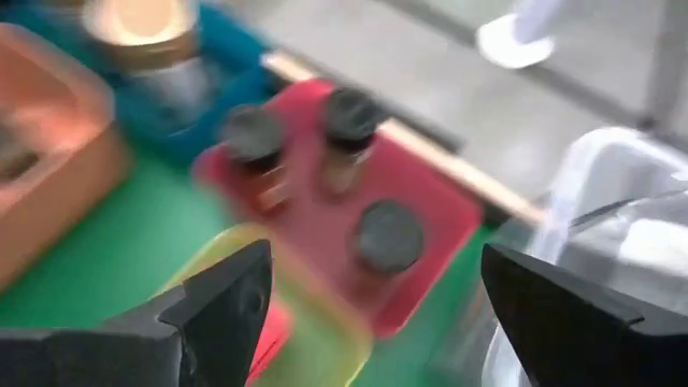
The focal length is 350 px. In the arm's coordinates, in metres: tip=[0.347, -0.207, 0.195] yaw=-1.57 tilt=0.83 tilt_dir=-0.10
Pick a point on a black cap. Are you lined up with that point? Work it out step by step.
Black cap: pixel (388, 227)
Going straight down, the gripper lands at: (339, 318)
Offset right in the picture ≈ 0.023 m
Offset up in the picture ≈ 0.046 m
Picture right, in the arm's axes = (cos(yaw), sin(yaw)) = (cos(-1.57), sin(-1.57)) = (0.001, -1.000)
Picture up, in the arm's axes = (-sin(yaw), cos(yaw)) = (1.000, 0.001)
Move = offset right · picture right + offset up · picture up = 0.023 · (0.001, -1.000) + 0.046 · (1.000, 0.001) = (0.046, -0.023) m
New position = tip + move = (0.347, -0.207) + (0.046, -0.023) = (0.393, -0.230) m
Distance to move = √(0.046² + (-0.023)²) = 0.051 m
Lined up (within 0.02 m)? 0.051 ≥ 0.02, so no
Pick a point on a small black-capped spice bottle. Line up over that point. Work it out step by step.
Small black-capped spice bottle: pixel (254, 130)
Going straight down, the gripper lands at: (339, 318)
Offset right in the picture ≈ -0.064 m
Offset up in the picture ≈ 0.104 m
Picture right, in the arm's axes = (cos(yaw), sin(yaw)) = (cos(-1.57), sin(-1.57)) = (0.001, -1.000)
Picture up, in the arm's axes = (-sin(yaw), cos(yaw)) = (1.000, 0.001)
Move = offset right · picture right + offset up · picture up = -0.064 · (0.001, -1.000) + 0.104 · (1.000, 0.001) = (0.104, 0.064) m
New position = tip + move = (0.347, -0.207) + (0.104, 0.064) = (0.451, -0.143) m
Distance to move = √(0.104² + 0.064²) = 0.122 m
Lined up already (within 0.02 m)? 0.122 ≥ 0.02, so no
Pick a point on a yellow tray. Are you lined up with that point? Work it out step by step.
Yellow tray: pixel (320, 359)
Going straight down, the gripper lands at: (339, 318)
Offset right in the picture ≈ -0.011 m
Offset up in the picture ≈ -0.026 m
Picture right, in the arm's axes = (cos(yaw), sin(yaw)) = (cos(-1.57), sin(-1.57)) = (0.001, -1.000)
Picture up, in the arm's axes = (-sin(yaw), cos(yaw)) = (1.000, 0.001)
Move = offset right · picture right + offset up · picture up = -0.011 · (0.001, -1.000) + (-0.026) · (1.000, 0.001) = (-0.026, 0.011) m
New position = tip + move = (0.347, -0.207) + (-0.026, 0.011) = (0.321, -0.196) m
Distance to move = √((-0.026)² + 0.011²) = 0.028 m
Lined up (within 0.02 m)? 0.028 ≥ 0.02, so no
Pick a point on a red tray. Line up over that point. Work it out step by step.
Red tray: pixel (314, 225)
Going straight down, the gripper lands at: (339, 318)
Offset right in the picture ≈ -0.022 m
Offset up in the picture ≈ 0.082 m
Picture right, in the arm's axes = (cos(yaw), sin(yaw)) = (cos(-1.57), sin(-1.57)) = (0.001, -1.000)
Picture up, in the arm's axes = (-sin(yaw), cos(yaw)) = (1.000, 0.001)
Move = offset right · picture right + offset up · picture up = -0.022 · (0.001, -1.000) + 0.082 · (1.000, 0.001) = (0.082, 0.022) m
New position = tip + move = (0.347, -0.207) + (0.082, 0.022) = (0.429, -0.185) m
Distance to move = √(0.082² + 0.022²) = 0.085 m
Lined up already (within 0.02 m)? 0.085 ≥ 0.02, so no
